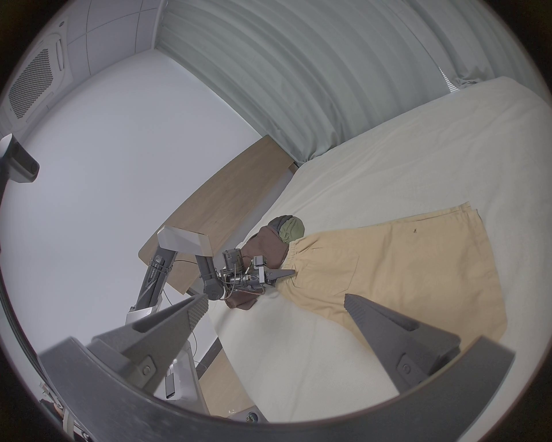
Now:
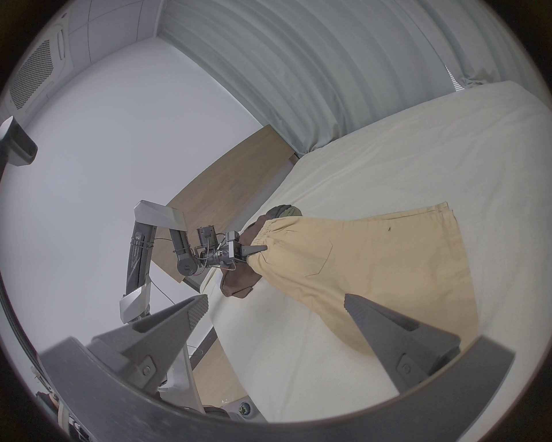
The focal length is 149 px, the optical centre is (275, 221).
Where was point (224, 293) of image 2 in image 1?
[229, 305]
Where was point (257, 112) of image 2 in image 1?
[255, 123]
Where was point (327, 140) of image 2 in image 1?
[326, 148]
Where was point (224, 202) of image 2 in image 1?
[225, 213]
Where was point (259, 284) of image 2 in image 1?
[265, 297]
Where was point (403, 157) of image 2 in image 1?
[401, 164]
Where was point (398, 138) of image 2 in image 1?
[395, 144]
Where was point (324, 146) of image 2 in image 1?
[322, 154]
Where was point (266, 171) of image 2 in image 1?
[267, 181]
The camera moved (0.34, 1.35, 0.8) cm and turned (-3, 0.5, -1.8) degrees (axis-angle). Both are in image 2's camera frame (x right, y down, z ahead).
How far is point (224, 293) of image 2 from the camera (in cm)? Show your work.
Match in image 1: (229, 305)
Lens distortion: too large to triangulate
Depth by eye: about 53.5 cm
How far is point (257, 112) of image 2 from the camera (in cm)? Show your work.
Match in image 1: (255, 123)
Lens distortion: too large to triangulate
Depth by eye: about 125.1 cm
